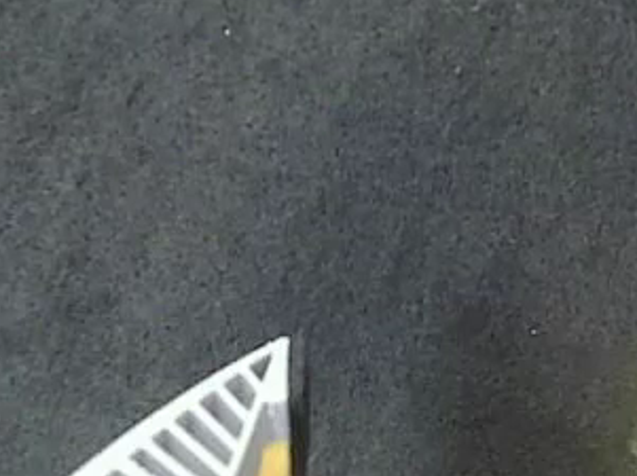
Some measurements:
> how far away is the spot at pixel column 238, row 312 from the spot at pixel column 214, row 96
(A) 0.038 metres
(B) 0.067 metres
A
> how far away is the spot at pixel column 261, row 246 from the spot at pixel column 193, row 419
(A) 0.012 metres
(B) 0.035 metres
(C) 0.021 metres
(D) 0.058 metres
D
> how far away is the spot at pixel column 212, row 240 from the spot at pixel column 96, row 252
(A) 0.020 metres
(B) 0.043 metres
A
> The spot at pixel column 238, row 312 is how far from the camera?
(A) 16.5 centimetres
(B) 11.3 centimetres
A
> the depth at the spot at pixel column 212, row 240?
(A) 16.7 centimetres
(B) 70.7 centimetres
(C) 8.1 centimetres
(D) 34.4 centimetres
A
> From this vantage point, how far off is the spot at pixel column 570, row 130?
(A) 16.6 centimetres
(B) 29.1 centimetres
A
